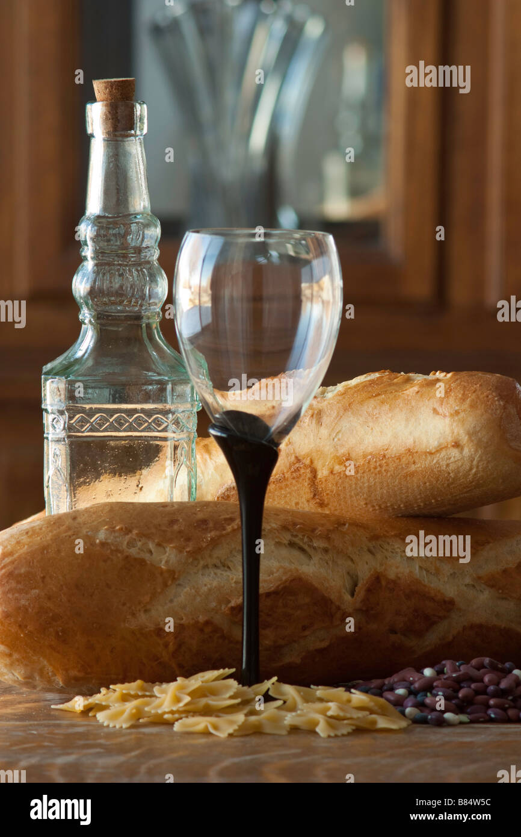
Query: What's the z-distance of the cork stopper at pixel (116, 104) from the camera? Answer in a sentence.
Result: The distance from the camera to the cork stopper at pixel (116, 104) comes out to 87.4 cm.
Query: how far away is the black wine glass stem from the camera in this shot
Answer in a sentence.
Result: The range from the camera to the black wine glass stem is 77.3 cm.
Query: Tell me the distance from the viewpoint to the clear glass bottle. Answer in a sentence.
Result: From the viewpoint of this photo, the clear glass bottle is 89.3 cm away.
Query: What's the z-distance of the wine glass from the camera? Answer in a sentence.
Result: The depth of the wine glass is 72.5 cm.
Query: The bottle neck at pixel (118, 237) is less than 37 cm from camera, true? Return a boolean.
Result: False
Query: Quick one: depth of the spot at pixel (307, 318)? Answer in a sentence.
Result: From the lens, the spot at pixel (307, 318) is about 73.2 cm away.
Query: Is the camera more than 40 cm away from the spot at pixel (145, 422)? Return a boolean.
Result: True
